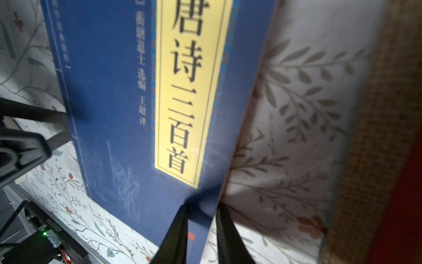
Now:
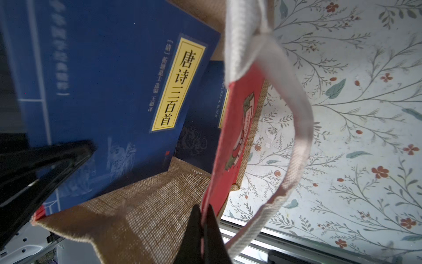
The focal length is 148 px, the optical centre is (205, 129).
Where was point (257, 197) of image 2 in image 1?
out of view
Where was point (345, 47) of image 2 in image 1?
out of view
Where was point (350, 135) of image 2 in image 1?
out of view
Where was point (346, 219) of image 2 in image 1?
out of view
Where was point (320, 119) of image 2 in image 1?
out of view
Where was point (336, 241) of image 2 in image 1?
out of view
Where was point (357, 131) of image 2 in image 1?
out of view
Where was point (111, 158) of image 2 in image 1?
moved
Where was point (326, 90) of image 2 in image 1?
out of view
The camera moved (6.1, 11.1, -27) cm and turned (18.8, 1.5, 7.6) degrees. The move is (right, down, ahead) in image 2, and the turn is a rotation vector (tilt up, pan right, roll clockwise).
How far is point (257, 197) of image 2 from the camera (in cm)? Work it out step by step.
In image 1: out of view, so can't triangulate
Depth ≈ 30.4 cm
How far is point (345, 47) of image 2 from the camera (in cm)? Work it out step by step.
In image 1: out of view, so can't triangulate
Depth ≈ 23.7 cm
